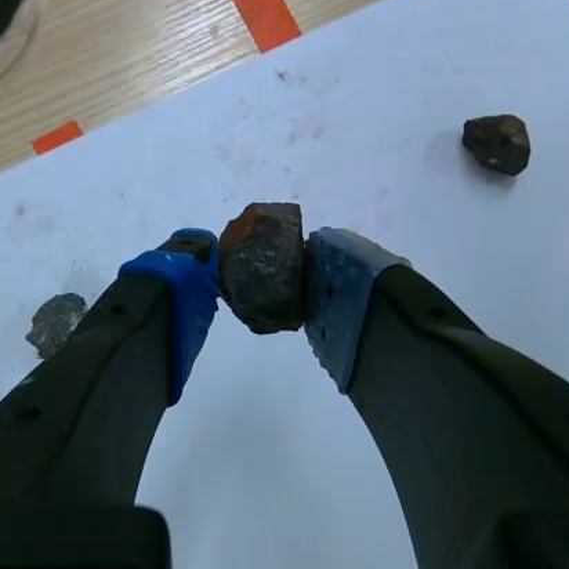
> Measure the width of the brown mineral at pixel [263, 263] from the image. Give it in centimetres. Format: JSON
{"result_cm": 2.1}
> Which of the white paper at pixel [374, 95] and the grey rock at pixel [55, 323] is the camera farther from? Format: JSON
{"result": "white paper"}
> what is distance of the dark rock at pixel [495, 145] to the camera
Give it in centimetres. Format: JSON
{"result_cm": 21.3}
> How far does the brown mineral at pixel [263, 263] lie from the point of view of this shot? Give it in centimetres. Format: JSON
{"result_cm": 13.3}
